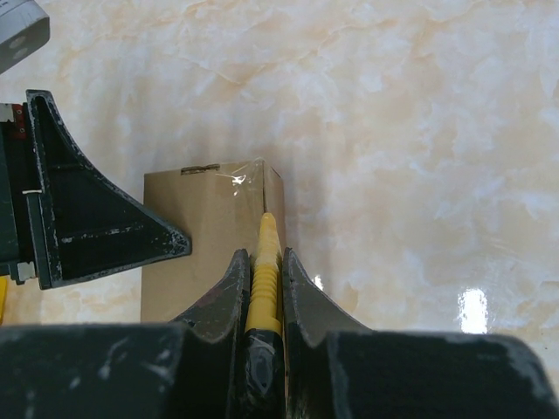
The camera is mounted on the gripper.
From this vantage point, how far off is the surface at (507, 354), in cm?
about 3.2 cm

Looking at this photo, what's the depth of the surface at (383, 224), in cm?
about 24.9 cm

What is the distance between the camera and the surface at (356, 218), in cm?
about 25.5 cm

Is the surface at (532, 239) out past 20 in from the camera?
no

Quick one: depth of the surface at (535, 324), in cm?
about 21.5 cm

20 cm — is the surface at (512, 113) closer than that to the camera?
no

